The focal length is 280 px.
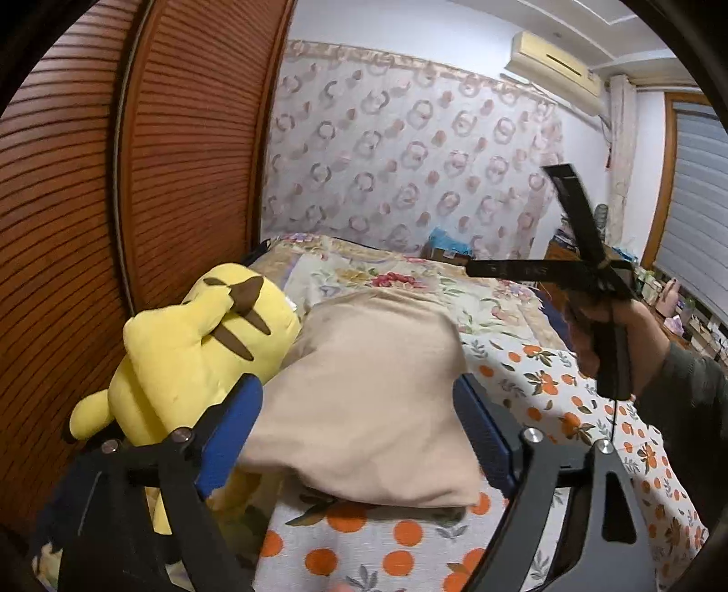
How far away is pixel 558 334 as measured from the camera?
3.140ft

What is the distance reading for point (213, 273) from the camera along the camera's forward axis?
16.77 inches

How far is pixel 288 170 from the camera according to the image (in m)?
1.834

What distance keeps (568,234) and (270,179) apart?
2.327 m

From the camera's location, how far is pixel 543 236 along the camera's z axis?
1.880 metres

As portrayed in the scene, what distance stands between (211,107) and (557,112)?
231.6 cm

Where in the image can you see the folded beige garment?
[364, 400]

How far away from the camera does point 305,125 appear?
5.460 feet

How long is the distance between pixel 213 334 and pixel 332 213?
68.36 inches

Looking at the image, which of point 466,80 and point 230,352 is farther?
point 466,80

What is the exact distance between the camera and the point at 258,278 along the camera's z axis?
46.1 cm

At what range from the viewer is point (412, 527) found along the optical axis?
139 millimetres

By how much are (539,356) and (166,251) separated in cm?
82.1

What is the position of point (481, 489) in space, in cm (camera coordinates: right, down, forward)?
(9.3, 13.8, 16.5)

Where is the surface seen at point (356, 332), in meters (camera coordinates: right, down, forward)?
(-0.003, 0.025, 0.273)

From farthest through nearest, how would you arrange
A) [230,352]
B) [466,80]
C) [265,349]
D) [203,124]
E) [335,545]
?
[466,80] → [203,124] → [265,349] → [230,352] → [335,545]

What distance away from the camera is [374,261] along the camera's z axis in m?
1.256

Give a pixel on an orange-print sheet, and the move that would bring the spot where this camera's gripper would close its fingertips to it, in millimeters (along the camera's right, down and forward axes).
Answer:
[568,400], offset (250, 77, 122)

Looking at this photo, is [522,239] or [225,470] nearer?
[225,470]
